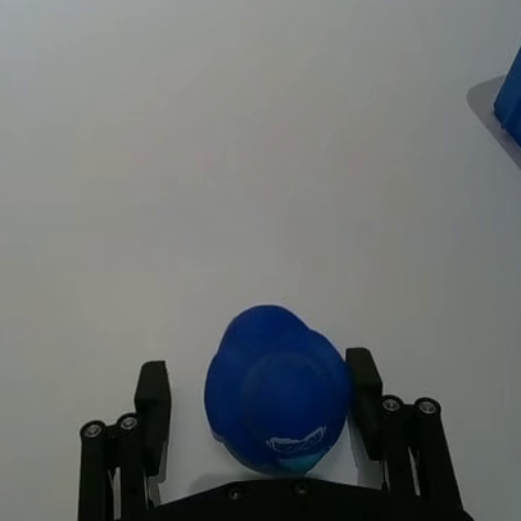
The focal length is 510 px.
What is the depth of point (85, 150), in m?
0.247
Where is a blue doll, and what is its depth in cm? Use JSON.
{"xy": [277, 406], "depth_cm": 13.9}
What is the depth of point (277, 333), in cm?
17.1
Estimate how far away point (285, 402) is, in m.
0.139
